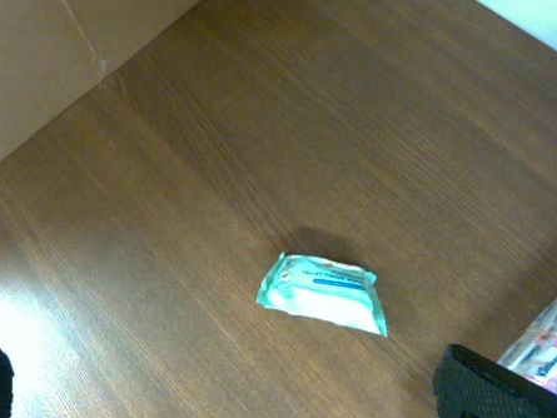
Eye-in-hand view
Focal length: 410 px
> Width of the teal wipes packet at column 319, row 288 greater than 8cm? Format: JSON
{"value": false}
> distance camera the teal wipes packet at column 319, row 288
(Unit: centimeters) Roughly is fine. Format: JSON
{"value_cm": 39}
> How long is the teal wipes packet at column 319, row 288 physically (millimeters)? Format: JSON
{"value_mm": 112}
